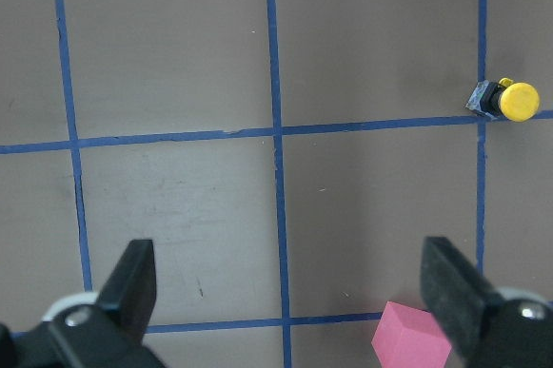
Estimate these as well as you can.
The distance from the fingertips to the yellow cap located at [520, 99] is 15 inches.
